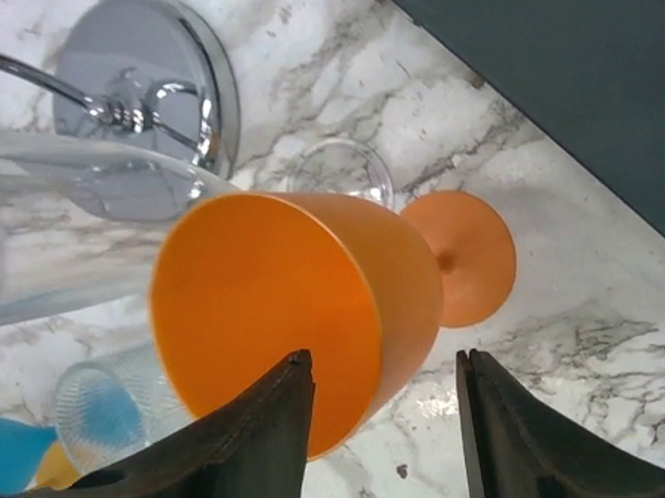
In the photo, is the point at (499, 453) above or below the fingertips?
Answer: Below
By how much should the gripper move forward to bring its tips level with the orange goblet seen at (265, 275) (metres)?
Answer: 0.060 m
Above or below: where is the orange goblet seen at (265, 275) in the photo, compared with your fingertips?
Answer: Above
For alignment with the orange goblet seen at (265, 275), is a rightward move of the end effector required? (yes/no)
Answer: No
